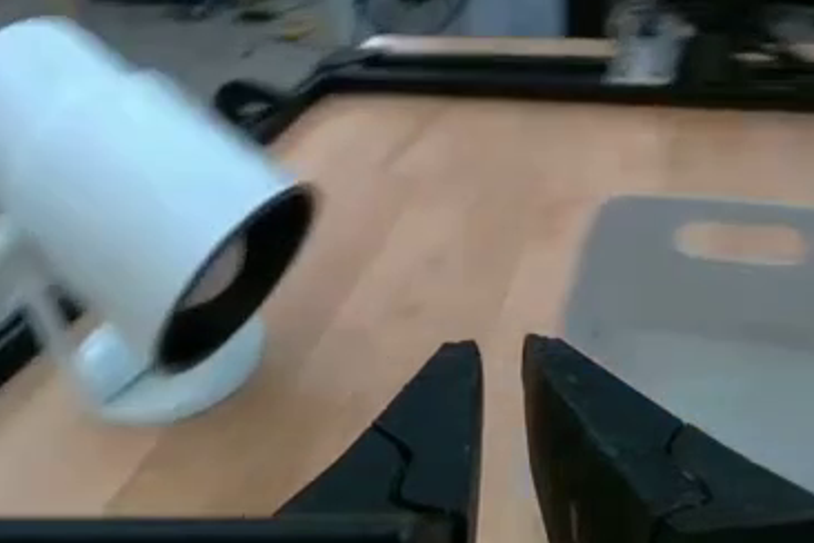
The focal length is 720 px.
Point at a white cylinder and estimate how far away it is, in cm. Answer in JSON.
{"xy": [123, 223], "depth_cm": 29.6}
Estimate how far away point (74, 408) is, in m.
0.38
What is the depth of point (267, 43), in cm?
346.6
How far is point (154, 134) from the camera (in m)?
0.31
